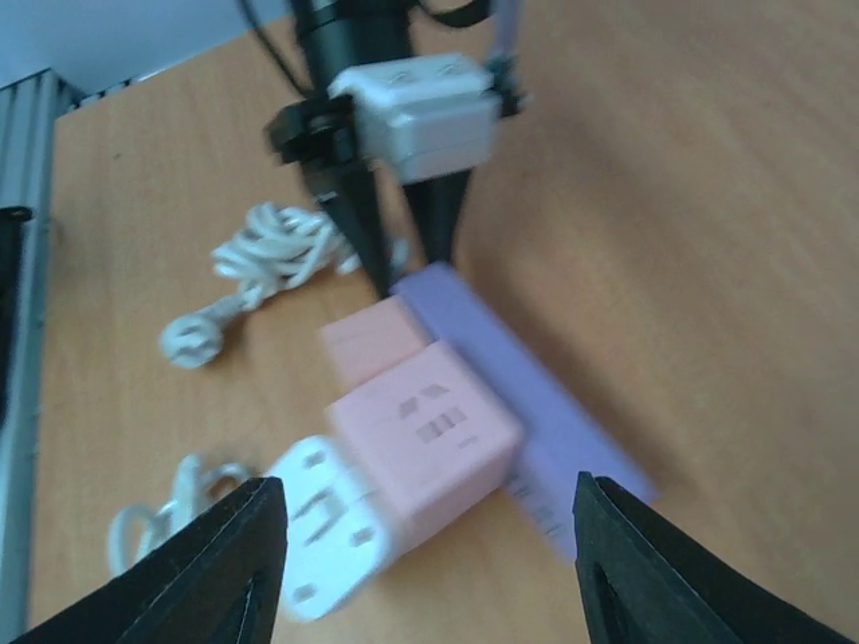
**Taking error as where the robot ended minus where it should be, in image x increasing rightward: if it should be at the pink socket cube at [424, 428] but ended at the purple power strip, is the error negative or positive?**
positive

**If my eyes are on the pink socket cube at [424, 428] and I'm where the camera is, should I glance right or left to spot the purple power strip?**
right

